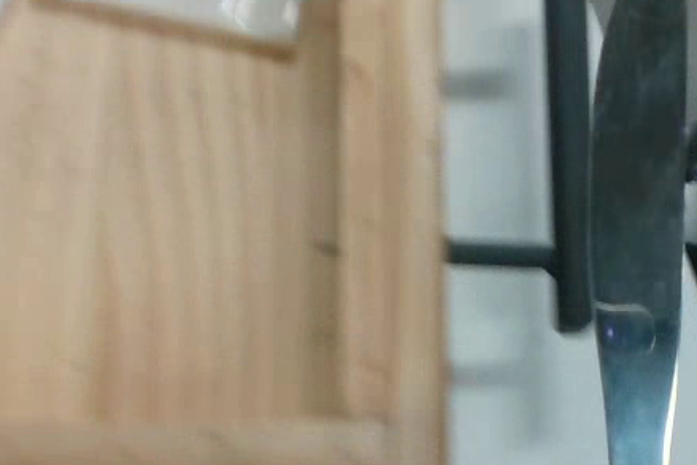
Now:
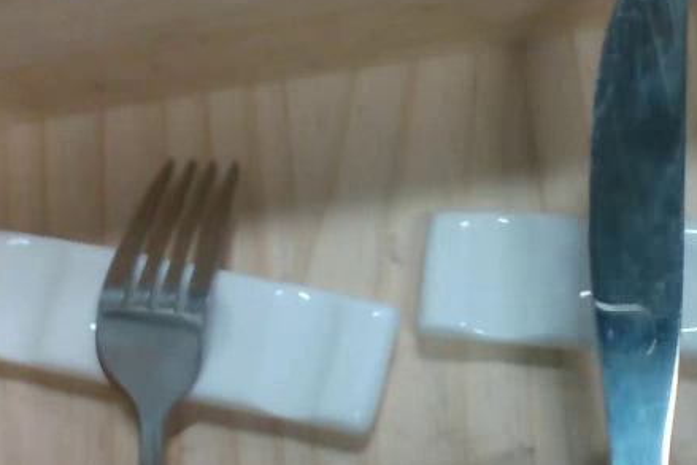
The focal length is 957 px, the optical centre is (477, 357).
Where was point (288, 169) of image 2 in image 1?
out of view
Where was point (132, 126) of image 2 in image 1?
out of view
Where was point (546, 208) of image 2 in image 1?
out of view
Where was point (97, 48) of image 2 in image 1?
out of view
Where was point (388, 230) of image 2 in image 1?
out of view
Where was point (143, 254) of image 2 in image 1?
out of view
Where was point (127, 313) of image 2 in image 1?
out of view
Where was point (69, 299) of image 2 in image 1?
out of view
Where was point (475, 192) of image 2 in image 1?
out of view
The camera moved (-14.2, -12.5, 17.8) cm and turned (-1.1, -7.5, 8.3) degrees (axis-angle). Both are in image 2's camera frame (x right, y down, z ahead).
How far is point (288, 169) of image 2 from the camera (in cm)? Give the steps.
Same point in image 1: out of view, so can't triangulate
Depth ≈ 25.5 cm
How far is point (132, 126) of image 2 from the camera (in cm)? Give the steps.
Same point in image 1: out of view, so can't triangulate
Depth ≈ 26.2 cm
